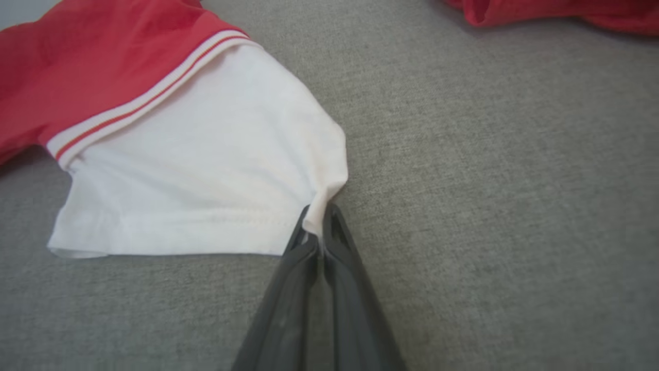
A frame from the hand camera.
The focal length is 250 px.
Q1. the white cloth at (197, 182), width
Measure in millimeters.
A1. 108 mm

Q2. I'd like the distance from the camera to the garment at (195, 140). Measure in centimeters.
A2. 11.8 cm

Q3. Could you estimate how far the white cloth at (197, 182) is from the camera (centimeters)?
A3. 10.7 cm

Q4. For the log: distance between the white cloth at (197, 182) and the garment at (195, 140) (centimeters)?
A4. 2.5 cm

